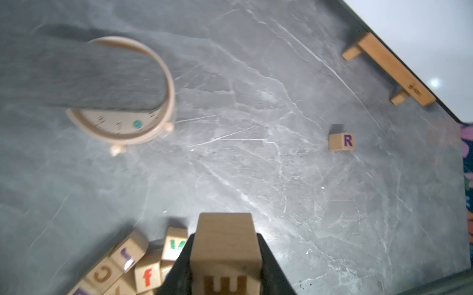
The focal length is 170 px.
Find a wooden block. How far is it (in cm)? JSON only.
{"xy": [229, 257], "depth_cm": 7.0}
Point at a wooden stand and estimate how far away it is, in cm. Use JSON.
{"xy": [368, 44], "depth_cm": 29.8}
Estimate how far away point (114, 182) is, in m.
0.227
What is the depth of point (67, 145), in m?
0.214
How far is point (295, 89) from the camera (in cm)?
31.0
